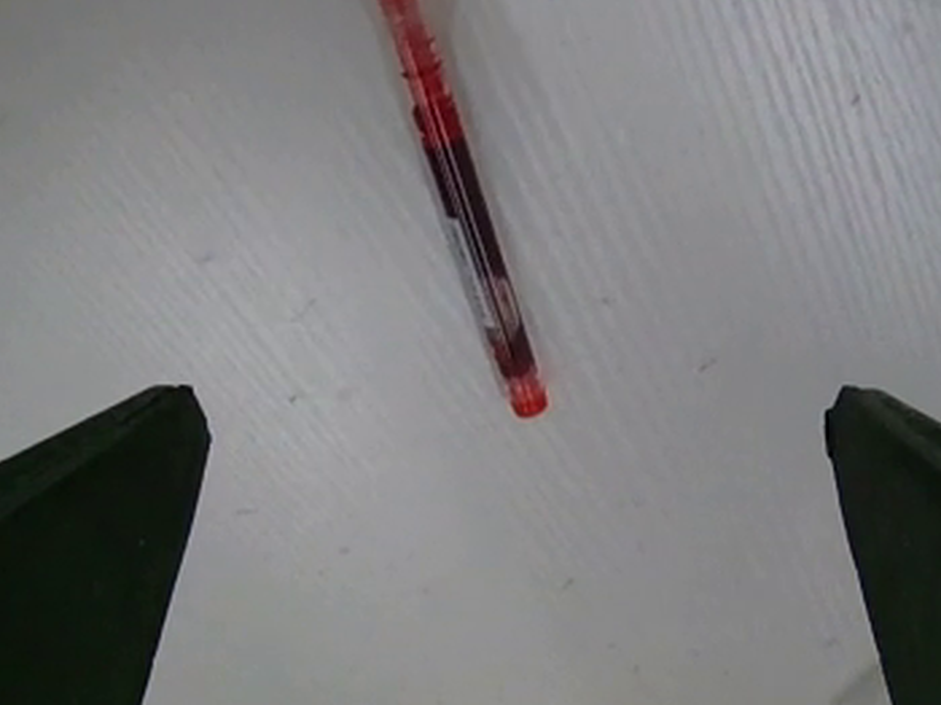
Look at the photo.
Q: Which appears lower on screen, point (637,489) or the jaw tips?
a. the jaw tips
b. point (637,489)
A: b. point (637,489)
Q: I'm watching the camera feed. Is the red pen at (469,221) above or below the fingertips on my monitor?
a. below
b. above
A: b. above
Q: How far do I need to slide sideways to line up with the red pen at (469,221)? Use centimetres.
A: 1.4 centimetres to the left.
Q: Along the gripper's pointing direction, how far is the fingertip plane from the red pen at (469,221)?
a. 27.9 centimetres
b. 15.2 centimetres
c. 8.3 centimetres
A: c. 8.3 centimetres
